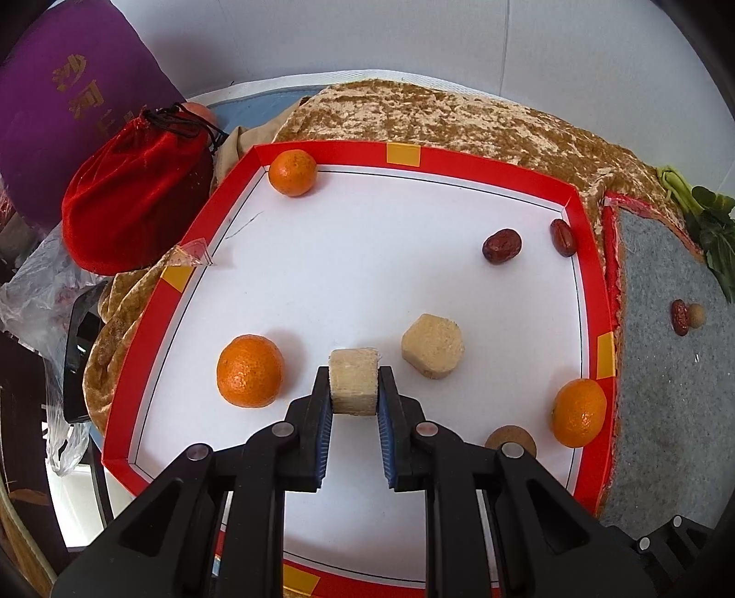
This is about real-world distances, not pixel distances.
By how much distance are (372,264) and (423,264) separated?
30 millimetres

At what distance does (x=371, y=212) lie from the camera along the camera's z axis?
0.18 metres

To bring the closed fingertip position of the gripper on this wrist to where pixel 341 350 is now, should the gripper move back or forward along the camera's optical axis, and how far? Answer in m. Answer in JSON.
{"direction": "back", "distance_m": 0.019}

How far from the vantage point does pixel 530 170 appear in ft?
0.51

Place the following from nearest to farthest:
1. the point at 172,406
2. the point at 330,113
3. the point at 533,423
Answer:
the point at 533,423
the point at 172,406
the point at 330,113

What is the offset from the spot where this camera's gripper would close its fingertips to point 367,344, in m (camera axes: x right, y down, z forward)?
(0.007, -0.013, 0.013)

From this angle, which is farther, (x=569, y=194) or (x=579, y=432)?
(x=569, y=194)

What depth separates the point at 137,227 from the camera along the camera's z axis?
0.531 ft

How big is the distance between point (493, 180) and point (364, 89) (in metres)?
0.18

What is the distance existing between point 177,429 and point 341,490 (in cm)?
10.2

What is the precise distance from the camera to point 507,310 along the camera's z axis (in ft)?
0.47

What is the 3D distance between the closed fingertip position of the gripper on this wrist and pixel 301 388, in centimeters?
2.8

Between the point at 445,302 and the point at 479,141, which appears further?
the point at 479,141

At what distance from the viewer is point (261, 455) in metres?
0.07

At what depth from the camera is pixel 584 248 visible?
0.14m

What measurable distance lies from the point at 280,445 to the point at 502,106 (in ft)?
1.18

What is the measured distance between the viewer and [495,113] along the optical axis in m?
0.22

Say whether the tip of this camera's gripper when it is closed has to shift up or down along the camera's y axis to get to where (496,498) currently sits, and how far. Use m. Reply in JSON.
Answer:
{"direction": "down", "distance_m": 0.019}

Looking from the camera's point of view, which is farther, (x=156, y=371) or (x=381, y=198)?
(x=381, y=198)

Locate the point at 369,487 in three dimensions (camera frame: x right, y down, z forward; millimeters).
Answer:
(8, 87, 113)

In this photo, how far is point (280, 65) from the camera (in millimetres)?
305

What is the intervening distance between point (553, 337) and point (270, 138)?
0.27 m

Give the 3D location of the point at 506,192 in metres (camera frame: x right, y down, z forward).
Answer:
(0.113, -0.081, 0.177)

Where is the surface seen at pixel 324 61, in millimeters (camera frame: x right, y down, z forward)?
(-40, -332, 285)

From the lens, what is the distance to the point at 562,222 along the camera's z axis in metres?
0.15

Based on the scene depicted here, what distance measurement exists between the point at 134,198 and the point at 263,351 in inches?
6.33

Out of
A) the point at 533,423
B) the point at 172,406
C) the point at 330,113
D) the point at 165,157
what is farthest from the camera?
the point at 330,113
